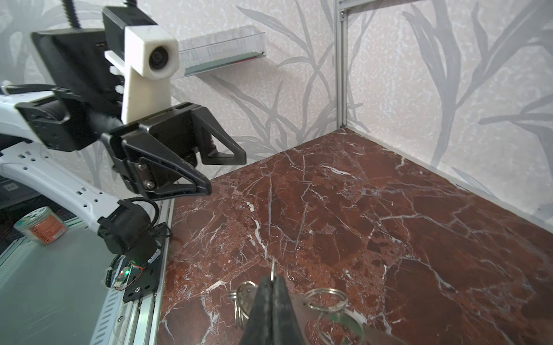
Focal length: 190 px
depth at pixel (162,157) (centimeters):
16.6
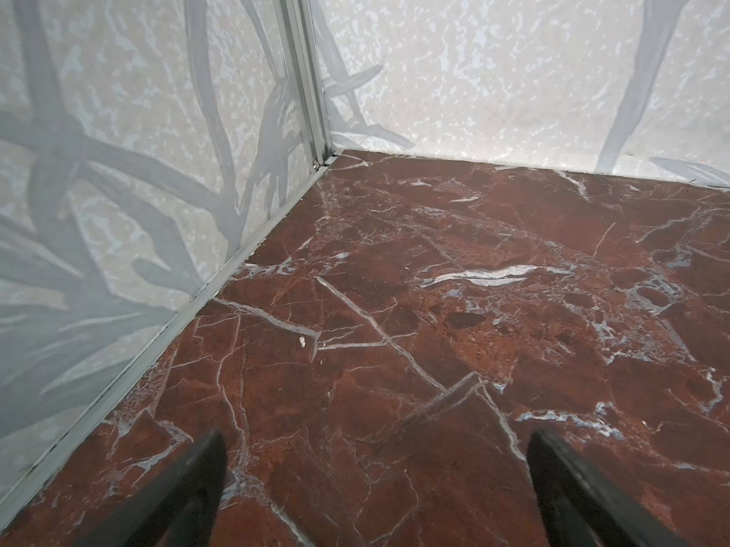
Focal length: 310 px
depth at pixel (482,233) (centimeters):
29.2
